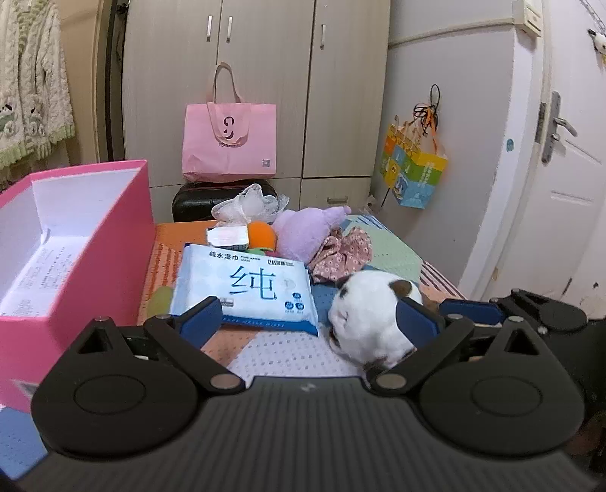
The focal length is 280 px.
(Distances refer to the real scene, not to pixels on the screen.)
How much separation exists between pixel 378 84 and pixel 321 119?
1.030ft

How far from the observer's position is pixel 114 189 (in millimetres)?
313

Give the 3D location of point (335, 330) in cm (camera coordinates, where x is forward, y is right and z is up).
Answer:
(21.1, 2.2, -7.6)

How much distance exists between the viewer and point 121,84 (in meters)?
0.773

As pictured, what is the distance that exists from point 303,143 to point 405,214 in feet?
1.635

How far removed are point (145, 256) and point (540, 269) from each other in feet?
3.831

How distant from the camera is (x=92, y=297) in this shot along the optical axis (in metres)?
0.138

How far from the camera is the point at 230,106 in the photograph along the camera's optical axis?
34.71 inches

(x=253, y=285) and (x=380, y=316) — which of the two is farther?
(x=253, y=285)

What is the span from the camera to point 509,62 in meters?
0.500

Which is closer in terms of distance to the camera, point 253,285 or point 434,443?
point 434,443

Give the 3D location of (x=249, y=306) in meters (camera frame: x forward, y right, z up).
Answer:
(0.221, -0.046, -0.059)

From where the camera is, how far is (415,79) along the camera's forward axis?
925mm

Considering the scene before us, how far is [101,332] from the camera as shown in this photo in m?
0.076

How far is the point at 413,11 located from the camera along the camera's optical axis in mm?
836

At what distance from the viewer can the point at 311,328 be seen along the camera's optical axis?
9.53 inches

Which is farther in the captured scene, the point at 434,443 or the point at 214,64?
the point at 214,64

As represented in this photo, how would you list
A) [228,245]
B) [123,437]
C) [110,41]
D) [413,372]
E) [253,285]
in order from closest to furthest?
[123,437] < [413,372] < [253,285] < [228,245] < [110,41]

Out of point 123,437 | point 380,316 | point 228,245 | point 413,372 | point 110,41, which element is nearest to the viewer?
point 123,437

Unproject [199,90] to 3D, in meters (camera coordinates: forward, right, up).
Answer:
(0.869, -0.382, 0.512)

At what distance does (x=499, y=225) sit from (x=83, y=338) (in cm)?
91.7

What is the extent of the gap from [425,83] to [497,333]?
1059 millimetres

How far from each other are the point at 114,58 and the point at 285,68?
79.5 centimetres
